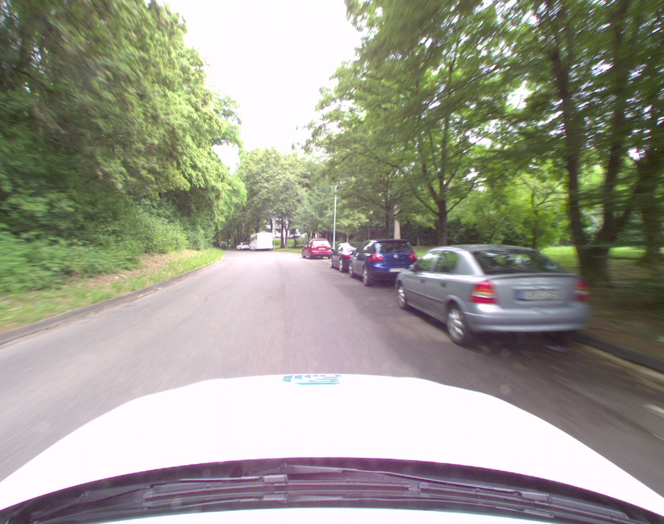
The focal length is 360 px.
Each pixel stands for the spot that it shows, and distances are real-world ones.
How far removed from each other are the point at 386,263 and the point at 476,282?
21.1 feet

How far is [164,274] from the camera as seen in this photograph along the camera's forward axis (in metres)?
13.6

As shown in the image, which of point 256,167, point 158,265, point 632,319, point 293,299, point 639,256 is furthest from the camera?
point 256,167

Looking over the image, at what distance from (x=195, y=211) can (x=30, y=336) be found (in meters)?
25.6

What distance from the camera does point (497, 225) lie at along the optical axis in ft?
78.5

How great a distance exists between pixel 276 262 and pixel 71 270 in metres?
14.9

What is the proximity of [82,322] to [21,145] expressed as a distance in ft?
19.2

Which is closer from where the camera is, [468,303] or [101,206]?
[468,303]

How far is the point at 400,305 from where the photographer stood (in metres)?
8.18

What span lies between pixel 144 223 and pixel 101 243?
5455mm

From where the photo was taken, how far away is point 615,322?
597 cm

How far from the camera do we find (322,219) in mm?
38434

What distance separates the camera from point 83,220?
1078 centimetres

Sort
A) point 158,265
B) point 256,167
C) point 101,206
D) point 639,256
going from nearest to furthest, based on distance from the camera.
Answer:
point 639,256 → point 101,206 → point 158,265 → point 256,167

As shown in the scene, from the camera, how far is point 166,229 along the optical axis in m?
22.1

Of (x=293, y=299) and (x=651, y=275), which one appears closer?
(x=651, y=275)

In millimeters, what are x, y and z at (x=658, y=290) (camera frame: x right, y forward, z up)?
(5491, 6606, -443)

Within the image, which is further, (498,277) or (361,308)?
(361,308)

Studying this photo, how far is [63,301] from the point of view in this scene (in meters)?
7.39

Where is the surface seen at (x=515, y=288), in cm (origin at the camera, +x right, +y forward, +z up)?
(237, 496, -33)

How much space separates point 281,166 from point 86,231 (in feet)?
156

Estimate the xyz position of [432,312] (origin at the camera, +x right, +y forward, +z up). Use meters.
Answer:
(1.68, 6.42, -0.84)

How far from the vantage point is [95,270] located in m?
10.6
